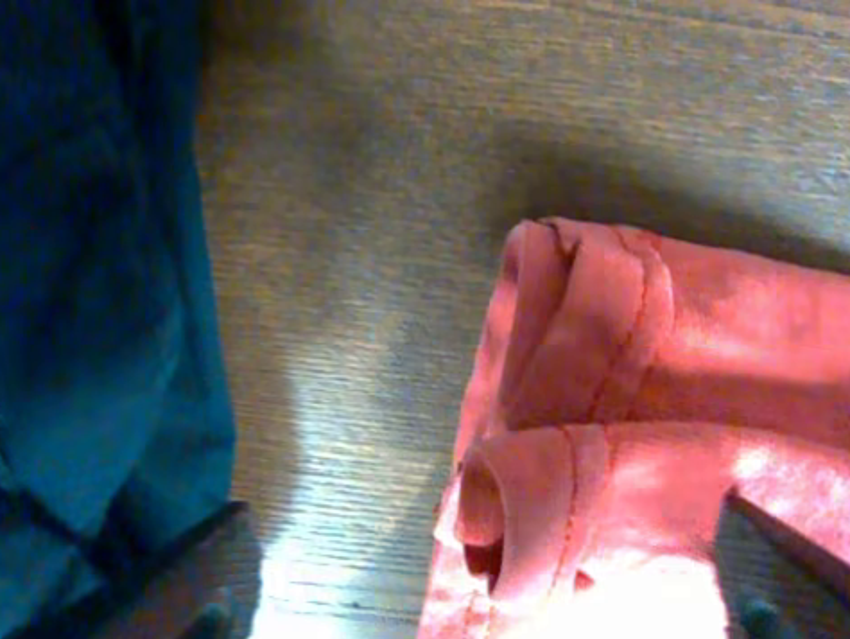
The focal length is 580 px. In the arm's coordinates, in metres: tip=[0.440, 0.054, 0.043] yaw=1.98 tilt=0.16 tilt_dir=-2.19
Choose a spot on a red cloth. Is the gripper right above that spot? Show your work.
Red cloth: pixel (694, 370)
Going straight down, the gripper lands at: (485, 530)
Offset right in the image ≈ 0.035 m
Offset up in the image ≈ 0.022 m
Image right, in the arm's axes = (cos(yaw), sin(yaw)) = (cos(1.98), sin(1.98)) = (-0.398, 0.917)
Image up, in the arm's axes = (-sin(yaw), cos(yaw)) = (-0.917, -0.398)
Move = offset right · image right + offset up · image up = 0.035 · (-0.398, 0.917) + 0.022 · (-0.917, -0.398) = (-0.034, 0.023) m
Target = tip + move = (0.440, 0.054) + (-0.034, 0.023) = (0.406, 0.077) m
Length of the move = √((-0.034)² + 0.023²) = 0.041 m
Lined up (within 0.02 m)? 0.041 ≥ 0.02, so no
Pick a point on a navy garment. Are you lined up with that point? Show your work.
Navy garment: pixel (78, 420)
Going straight down, the gripper lands at: (485, 530)
Offset right in the image ≈ -0.083 m
Offset up in the image ≈ 0.008 m
Image right, in the arm's axes = (cos(yaw), sin(yaw)) = (cos(1.98), sin(1.98)) = (-0.398, 0.917)
Image up, in the arm's axes = (-sin(yaw), cos(yaw)) = (-0.917, -0.398)
Move = offset right · image right + offset up · image up = -0.083 · (-0.398, 0.917) + 0.008 · (-0.917, -0.398) = (0.026, -0.079) m
Target = tip + move = (0.440, 0.054) + (0.026, -0.079) = (0.466, -0.025) m
Length of the move = √(0.026² + (-0.079)²) = 0.083 m
Lined up (within 0.02 m)? 0.083 ≥ 0.02, so no
